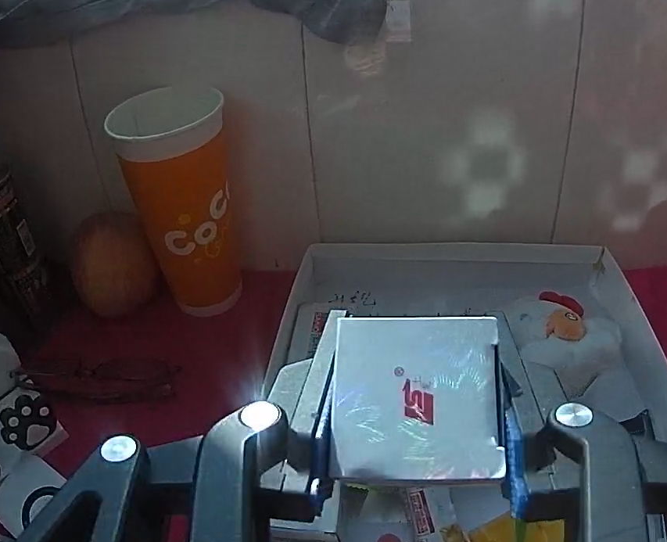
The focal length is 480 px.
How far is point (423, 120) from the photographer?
1.088 ft

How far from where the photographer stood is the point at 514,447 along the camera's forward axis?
7.5 centimetres

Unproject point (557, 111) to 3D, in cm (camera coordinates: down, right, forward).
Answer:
(-11.6, 16.4, 31.3)

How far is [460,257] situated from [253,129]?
193 mm

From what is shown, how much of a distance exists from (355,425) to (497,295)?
322 mm

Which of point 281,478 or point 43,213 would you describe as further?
point 43,213

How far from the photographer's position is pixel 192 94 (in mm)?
330

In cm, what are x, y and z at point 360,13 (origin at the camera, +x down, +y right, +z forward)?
(-15.8, 1.3, 26.7)

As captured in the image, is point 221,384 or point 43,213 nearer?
point 221,384

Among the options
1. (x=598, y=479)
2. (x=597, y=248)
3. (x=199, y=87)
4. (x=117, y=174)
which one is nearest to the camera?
(x=598, y=479)

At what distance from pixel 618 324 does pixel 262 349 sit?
266mm

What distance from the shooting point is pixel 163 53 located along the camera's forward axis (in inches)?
12.51

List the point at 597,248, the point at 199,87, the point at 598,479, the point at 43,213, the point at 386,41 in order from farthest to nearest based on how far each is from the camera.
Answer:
the point at 43,213 → the point at 597,248 → the point at 199,87 → the point at 386,41 → the point at 598,479

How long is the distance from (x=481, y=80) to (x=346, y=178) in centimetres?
12.7

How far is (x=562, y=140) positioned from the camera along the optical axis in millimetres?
327

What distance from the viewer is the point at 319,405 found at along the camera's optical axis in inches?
3.49

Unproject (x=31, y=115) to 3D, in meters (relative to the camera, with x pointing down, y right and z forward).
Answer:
(-0.124, -0.280, 0.358)

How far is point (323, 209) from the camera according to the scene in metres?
0.39

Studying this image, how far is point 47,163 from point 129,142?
0.601 feet

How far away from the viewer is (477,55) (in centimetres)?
29.6

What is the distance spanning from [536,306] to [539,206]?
0.332ft

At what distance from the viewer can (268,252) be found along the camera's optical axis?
41.9 cm

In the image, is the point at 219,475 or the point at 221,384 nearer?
the point at 219,475
